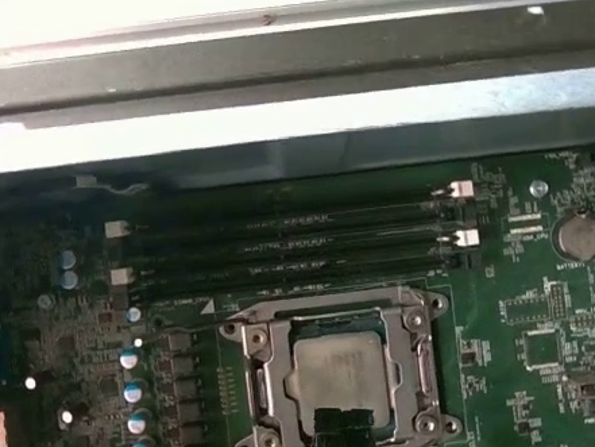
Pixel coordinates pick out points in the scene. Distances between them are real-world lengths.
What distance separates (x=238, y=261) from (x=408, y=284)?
77mm

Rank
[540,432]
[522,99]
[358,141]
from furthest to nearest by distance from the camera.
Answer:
[540,432] → [358,141] → [522,99]

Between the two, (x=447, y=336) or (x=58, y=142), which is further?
(x=447, y=336)

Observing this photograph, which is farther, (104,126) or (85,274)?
(85,274)

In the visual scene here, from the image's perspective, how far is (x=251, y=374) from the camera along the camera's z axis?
235mm

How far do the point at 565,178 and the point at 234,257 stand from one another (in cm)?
15.5

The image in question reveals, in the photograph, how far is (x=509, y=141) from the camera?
0.210 metres

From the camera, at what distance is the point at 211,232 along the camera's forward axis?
0.242 m

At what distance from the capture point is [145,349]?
242mm

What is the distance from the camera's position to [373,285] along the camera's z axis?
0.240 metres

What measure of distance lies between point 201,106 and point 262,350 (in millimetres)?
163

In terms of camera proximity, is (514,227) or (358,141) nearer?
(358,141)

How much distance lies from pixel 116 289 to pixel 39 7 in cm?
15.2

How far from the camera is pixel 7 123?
95mm

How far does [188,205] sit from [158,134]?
15.1 centimetres

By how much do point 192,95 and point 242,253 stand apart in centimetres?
15.2

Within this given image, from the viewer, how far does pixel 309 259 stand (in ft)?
0.788

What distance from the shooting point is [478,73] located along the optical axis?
0.093m

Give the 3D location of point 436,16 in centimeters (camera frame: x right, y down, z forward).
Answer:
(2.4, -3.6, 9.2)

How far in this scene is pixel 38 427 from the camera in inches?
9.48

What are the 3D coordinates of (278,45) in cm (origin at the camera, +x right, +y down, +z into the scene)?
(-0.3, -3.1, 9.3)

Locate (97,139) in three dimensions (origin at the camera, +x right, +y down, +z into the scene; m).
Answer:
(-0.035, -0.015, 0.094)

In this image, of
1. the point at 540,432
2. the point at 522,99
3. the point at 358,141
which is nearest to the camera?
the point at 522,99
